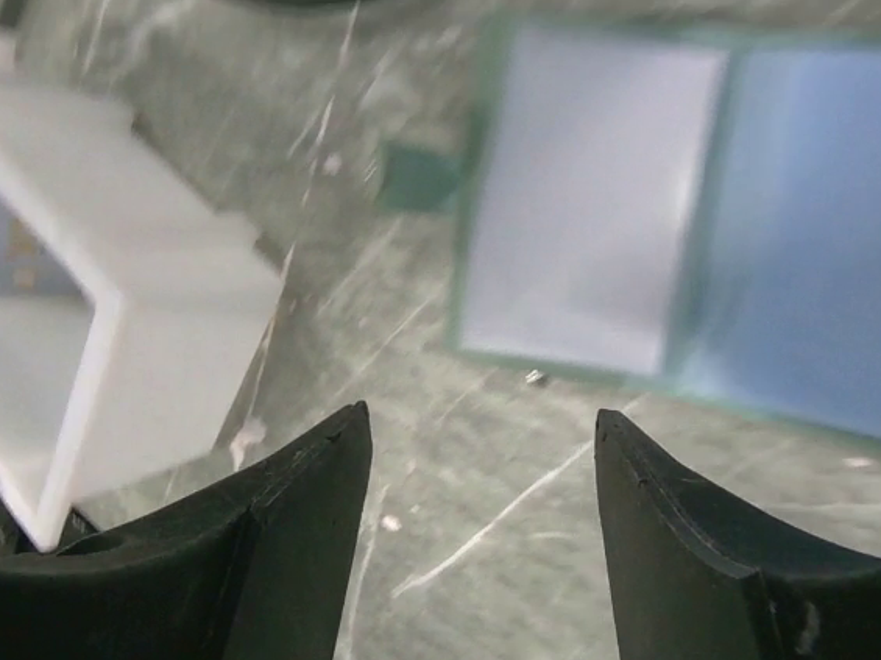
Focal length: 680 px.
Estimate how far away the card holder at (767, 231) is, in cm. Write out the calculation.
True size ≈ 9.8 cm
Opposite edges: (728, 403), (808, 41)
Size in the image = √((808 - 728)² + (403 - 41)²) = 371 px
Distance = focal length · true size / size in the image = 680 · 9.8 / 371 = 18.0 cm
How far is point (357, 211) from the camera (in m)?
0.253
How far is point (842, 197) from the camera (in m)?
0.171
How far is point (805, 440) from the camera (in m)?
0.192
